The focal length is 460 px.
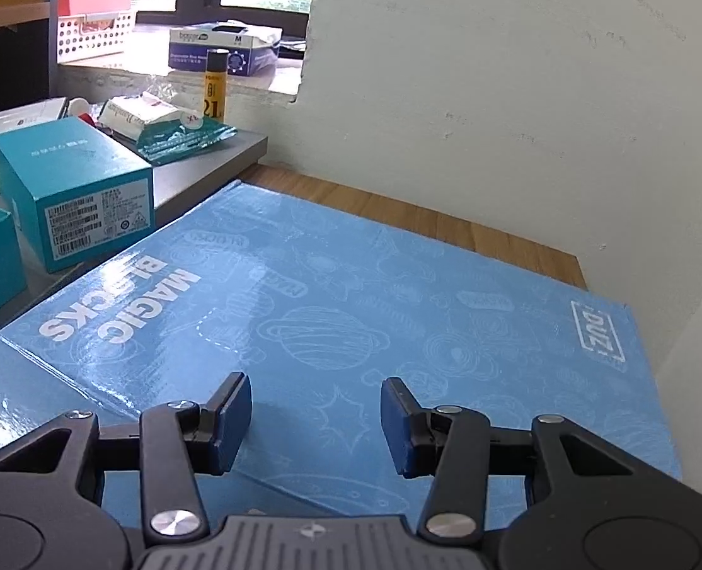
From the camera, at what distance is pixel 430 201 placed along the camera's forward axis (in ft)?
1.796

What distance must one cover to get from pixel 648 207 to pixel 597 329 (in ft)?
0.928

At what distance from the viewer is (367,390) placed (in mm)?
201

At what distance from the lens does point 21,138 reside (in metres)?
0.302

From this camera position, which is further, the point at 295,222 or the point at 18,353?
the point at 295,222

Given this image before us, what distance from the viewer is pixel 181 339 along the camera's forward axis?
19.9 cm

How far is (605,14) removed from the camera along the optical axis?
37.8 centimetres

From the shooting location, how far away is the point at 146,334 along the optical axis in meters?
0.195

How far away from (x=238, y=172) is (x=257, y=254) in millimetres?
246

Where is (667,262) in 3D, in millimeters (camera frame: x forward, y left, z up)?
(483, -393, 25)

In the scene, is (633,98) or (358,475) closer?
(358,475)

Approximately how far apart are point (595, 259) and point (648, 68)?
23.6 cm

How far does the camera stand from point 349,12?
0.462 metres

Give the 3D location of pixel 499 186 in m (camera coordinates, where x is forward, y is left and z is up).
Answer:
(0.512, -0.172, 0.112)

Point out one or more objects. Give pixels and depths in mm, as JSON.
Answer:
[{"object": "barcode label", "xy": [75, 222], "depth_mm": 261}, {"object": "pale plastered wall", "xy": [551, 63], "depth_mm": 425}, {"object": "grey desktop", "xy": [202, 168], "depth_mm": 431}]

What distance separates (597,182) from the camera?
1.544 feet

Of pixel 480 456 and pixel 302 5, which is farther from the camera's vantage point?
pixel 302 5

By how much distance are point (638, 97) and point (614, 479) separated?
0.497 metres
